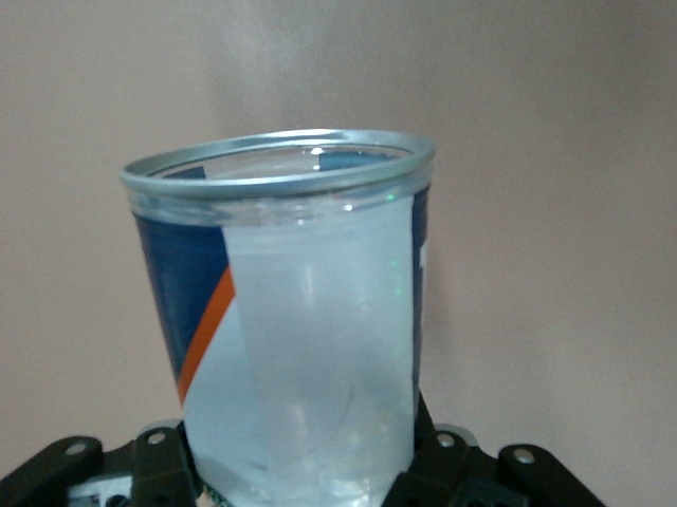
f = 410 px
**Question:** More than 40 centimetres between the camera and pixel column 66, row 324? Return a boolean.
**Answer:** False

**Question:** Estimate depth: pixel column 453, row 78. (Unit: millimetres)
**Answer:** I'd estimate 248 millimetres.

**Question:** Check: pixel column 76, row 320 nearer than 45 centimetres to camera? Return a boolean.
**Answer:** True

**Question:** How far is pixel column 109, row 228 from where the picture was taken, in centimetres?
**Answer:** Maybe 27.2 centimetres.

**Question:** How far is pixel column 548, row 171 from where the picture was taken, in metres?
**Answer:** Depth: 0.252 metres.

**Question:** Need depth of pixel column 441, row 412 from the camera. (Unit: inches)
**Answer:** About 10.9 inches.

